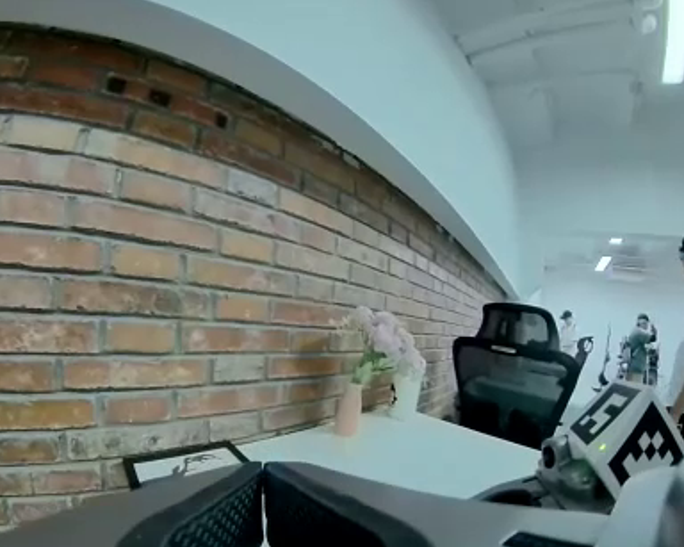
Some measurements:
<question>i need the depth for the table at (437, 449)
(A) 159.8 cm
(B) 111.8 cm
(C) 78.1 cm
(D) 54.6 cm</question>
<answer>D</answer>
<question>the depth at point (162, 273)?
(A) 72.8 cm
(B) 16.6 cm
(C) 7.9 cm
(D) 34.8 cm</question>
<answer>D</answer>
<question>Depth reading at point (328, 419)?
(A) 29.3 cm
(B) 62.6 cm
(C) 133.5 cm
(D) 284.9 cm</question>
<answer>B</answer>
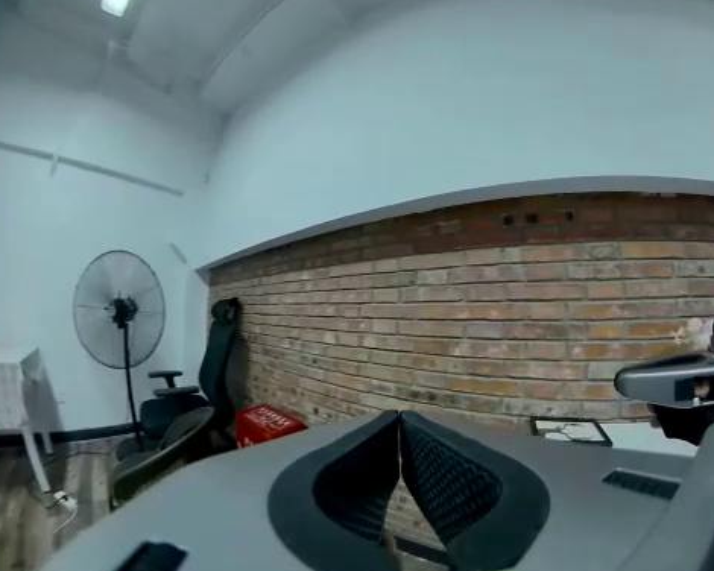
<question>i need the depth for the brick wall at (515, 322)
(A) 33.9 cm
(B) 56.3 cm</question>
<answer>B</answer>
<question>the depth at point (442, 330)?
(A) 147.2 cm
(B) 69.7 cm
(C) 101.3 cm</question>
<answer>B</answer>
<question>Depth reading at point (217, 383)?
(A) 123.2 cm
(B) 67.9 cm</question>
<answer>A</answer>
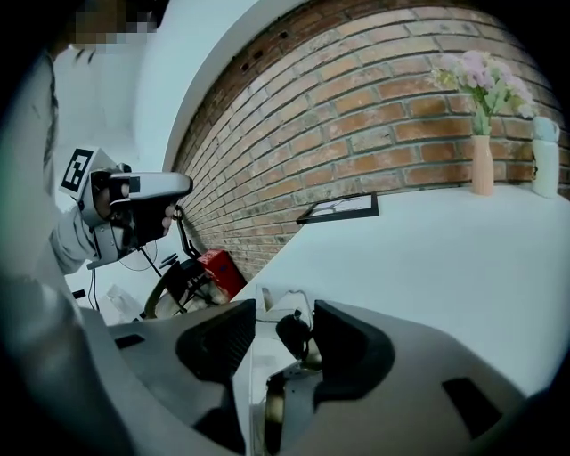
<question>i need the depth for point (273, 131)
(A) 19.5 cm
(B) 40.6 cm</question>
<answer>B</answer>
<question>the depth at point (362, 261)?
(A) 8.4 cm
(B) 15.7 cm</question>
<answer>B</answer>
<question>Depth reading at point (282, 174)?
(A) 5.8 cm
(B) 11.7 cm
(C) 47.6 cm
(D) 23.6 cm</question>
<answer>C</answer>
